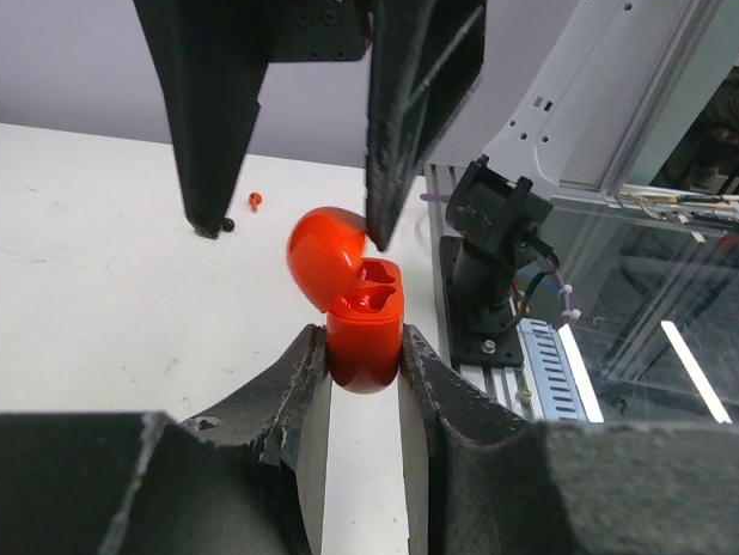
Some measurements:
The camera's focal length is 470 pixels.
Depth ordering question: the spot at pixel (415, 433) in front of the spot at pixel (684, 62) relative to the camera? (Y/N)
Y

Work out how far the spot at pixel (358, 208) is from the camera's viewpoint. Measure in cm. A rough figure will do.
From the viewpoint of this photo, the spot at pixel (358, 208) is 62 centimetres away.

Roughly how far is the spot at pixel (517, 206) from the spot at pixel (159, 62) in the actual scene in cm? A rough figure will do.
The spot at pixel (517, 206) and the spot at pixel (159, 62) sit about 33 centimetres from each other.

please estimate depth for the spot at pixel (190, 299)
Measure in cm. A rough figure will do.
Judging by eye, the spot at pixel (190, 299) is 46 centimetres from the camera.

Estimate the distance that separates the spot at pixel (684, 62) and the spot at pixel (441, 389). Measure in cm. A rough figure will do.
The actual distance between the spot at pixel (684, 62) and the spot at pixel (441, 389) is close to 73 centimetres.

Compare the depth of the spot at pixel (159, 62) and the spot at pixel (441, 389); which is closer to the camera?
Of the two, the spot at pixel (159, 62) and the spot at pixel (441, 389), the one nearest the camera is the spot at pixel (441, 389).

